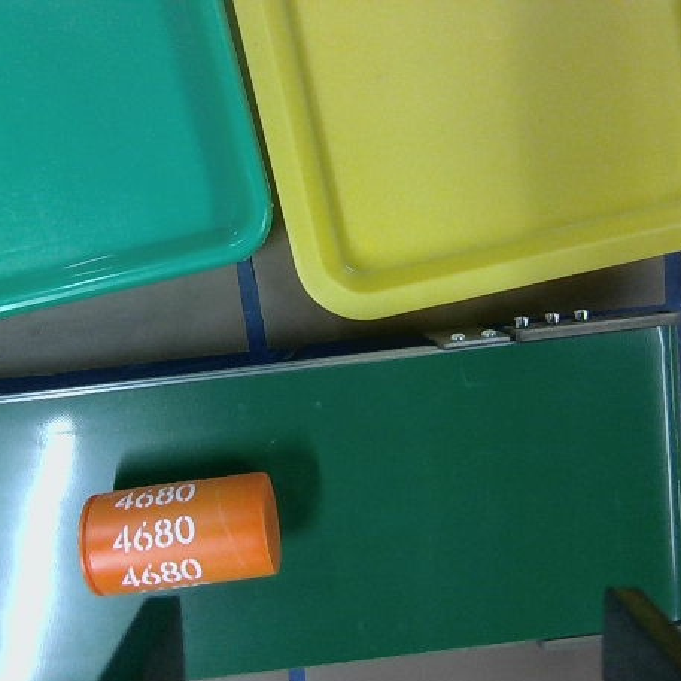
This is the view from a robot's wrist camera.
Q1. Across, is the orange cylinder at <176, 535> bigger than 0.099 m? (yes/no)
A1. No.

